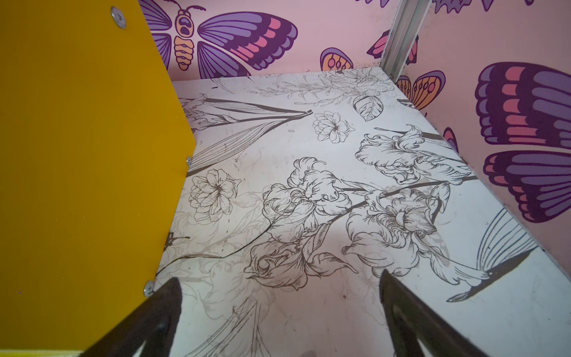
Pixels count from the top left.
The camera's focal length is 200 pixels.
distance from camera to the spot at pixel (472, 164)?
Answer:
28.3 cm
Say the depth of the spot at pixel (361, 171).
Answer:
23.5 cm
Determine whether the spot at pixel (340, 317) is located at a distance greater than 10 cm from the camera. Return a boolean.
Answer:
true
